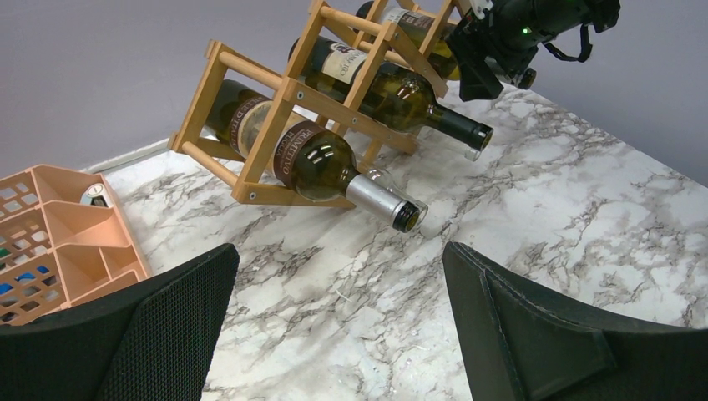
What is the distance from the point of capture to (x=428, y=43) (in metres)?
0.485

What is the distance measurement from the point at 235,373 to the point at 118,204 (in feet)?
1.099

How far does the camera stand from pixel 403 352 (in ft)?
1.320

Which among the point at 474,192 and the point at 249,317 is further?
the point at 474,192

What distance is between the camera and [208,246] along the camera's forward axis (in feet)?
1.629

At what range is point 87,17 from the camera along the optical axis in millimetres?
479

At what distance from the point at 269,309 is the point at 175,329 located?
1.172 feet

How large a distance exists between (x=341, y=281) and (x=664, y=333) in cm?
42.5

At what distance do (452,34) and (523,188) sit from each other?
264mm

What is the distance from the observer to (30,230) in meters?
0.439

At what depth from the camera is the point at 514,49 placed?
406mm

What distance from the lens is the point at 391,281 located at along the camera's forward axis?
460 mm

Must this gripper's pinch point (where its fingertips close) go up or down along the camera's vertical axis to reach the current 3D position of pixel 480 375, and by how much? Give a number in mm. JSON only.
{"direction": "down", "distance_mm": 34}

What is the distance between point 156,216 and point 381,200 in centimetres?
37.5

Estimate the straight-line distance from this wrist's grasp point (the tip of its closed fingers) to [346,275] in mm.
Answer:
324

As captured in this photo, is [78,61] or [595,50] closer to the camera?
[78,61]

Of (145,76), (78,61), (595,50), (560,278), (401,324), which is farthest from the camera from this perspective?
(595,50)

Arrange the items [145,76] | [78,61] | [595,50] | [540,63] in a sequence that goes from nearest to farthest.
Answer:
[78,61]
[145,76]
[595,50]
[540,63]

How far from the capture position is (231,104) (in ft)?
1.337

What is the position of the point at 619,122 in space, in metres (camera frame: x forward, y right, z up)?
(0.664, 0.486, 0.153)

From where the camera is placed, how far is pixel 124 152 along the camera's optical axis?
0.624 metres

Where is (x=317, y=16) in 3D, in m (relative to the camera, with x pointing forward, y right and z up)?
(0.445, -0.049, 0.233)

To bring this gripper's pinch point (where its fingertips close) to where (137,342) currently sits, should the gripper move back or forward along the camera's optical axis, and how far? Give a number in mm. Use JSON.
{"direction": "back", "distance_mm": 70}

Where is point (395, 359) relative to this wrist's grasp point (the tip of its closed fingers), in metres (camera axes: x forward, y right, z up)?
(0.249, 0.049, -0.152)

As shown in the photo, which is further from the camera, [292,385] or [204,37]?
[204,37]

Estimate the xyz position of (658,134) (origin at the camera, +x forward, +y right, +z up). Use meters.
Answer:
(0.620, 0.522, 0.122)

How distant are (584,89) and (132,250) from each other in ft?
2.664
